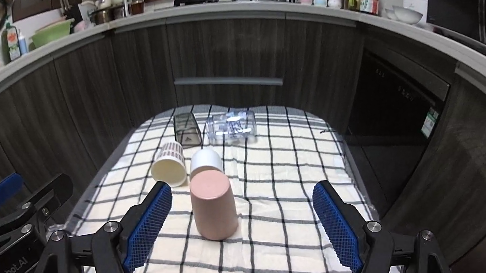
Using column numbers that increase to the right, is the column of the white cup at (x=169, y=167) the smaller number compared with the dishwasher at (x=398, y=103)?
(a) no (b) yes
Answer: b
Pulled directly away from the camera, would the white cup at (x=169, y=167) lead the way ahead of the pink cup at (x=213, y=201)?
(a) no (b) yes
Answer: b
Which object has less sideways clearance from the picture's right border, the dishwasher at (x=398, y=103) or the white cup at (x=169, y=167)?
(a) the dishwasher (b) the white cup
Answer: a
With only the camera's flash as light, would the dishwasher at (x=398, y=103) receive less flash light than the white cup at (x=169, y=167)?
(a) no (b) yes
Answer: b
